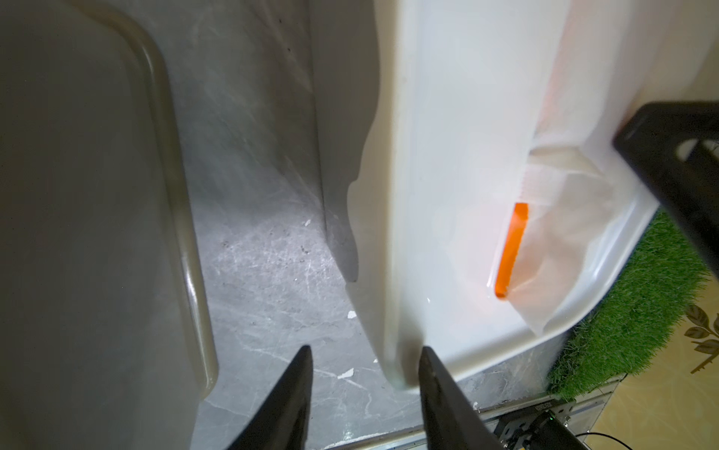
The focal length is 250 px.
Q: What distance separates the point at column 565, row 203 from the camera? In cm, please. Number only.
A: 8.8
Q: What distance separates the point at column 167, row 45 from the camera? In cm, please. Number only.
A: 10.4
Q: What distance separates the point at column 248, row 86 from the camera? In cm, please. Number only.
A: 12.0
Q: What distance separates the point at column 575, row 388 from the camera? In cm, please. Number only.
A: 38.0
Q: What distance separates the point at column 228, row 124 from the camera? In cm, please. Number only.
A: 12.1
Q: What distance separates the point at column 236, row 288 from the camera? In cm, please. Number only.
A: 14.8
